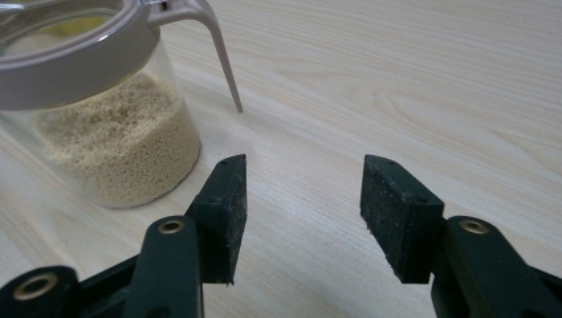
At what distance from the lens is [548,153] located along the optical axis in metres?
0.178

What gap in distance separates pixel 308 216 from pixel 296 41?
0.178 metres

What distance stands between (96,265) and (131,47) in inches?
4.30

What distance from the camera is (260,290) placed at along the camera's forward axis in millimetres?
135

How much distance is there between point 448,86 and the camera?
0.722ft

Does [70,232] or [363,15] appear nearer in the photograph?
[70,232]

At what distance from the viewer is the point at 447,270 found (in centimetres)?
6.7

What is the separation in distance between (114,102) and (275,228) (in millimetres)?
96

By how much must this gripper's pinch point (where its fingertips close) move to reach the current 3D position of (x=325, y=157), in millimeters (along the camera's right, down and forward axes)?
(19, -8, 70)

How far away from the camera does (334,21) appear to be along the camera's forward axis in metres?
0.288

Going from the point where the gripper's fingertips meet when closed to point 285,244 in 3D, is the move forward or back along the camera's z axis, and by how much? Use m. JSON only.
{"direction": "forward", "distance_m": 0.036}

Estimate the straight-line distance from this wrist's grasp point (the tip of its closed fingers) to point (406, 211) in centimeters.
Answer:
4.8

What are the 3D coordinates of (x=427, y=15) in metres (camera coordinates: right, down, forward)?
(0.149, -0.146, 0.290)

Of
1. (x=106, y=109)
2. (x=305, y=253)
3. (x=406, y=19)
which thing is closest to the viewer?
(x=106, y=109)

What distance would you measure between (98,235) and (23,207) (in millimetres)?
55

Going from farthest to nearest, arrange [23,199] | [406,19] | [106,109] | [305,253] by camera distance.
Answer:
[406,19] → [23,199] → [305,253] → [106,109]

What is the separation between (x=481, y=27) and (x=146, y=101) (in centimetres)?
30.6

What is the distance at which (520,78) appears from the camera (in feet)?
0.731

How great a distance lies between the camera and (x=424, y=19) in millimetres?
285

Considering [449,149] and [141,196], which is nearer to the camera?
[141,196]

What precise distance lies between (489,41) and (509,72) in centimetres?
4.6

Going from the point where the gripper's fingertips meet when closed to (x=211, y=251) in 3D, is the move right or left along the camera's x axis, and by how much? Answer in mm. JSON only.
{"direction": "left", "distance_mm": 26}

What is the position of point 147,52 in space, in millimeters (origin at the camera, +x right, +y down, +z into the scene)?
(-55, -44, 119)

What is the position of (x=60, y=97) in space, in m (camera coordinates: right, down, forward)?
(-0.078, -0.022, 0.101)

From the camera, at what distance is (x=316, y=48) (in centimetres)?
25.9

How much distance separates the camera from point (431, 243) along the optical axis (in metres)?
0.071
